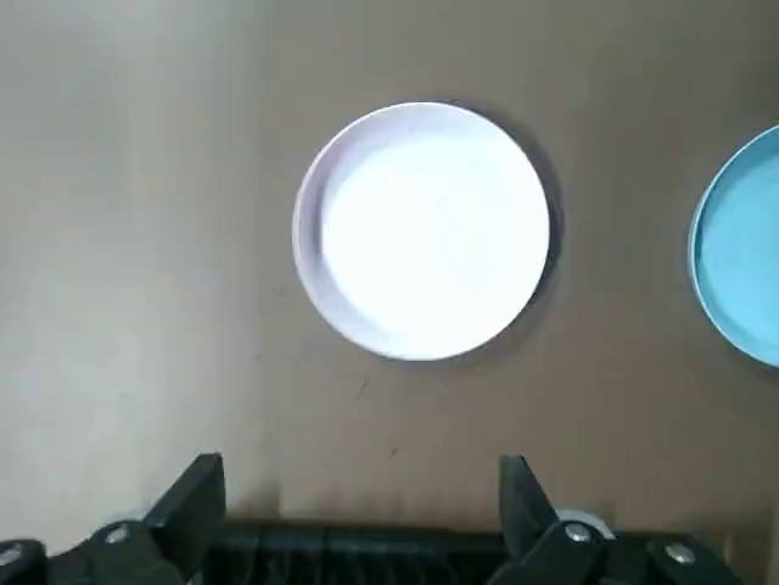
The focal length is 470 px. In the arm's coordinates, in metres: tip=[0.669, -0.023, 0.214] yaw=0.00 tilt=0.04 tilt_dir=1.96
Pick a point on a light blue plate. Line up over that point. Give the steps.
Light blue plate: pixel (734, 232)
Where the gripper would land: (384, 344)
Gap right in the picture ≈ 0.264 m
Gap up in the picture ≈ 0.083 m
Picture right, in the arm's axes = (cos(yaw), sin(yaw)) = (cos(0.00), sin(0.00)) = (1.000, 0.000)
Picture up, in the arm's axes = (-sin(yaw), cos(yaw)) = (0.000, 1.000)
Move = gap right × picture right + gap up × picture up = 0.264 × (1.000, 0.000) + 0.083 × (0.000, 1.000) = (0.264, 0.083) m
Goal = tip + move = (0.669, -0.023) + (0.264, 0.083) = (0.933, 0.060) m
Distance to move = √(0.264² + 0.083²) = 0.277 m
Lined up already (within 0.02 m)? 0.277 ≥ 0.02, so no
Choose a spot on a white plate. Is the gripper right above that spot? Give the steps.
White plate: pixel (420, 222)
Where the gripper would land: (384, 344)
Gap right in the picture ≈ 0.028 m
Gap up in the picture ≈ 0.093 m
Picture right, in the arm's axes = (cos(yaw), sin(yaw)) = (cos(0.00), sin(0.00)) = (1.000, 0.000)
Picture up, in the arm's axes = (-sin(yaw), cos(yaw)) = (0.000, 1.000)
Move = gap right × picture right + gap up × picture up = 0.028 × (1.000, 0.000) + 0.093 × (0.000, 1.000) = (0.028, 0.093) m
Goal = tip + move = (0.669, -0.023) + (0.028, 0.093) = (0.697, 0.070) m
Distance to move = √(0.028² + 0.093²) = 0.097 m
Lined up (within 0.02 m)? 0.097 ≥ 0.02, so no
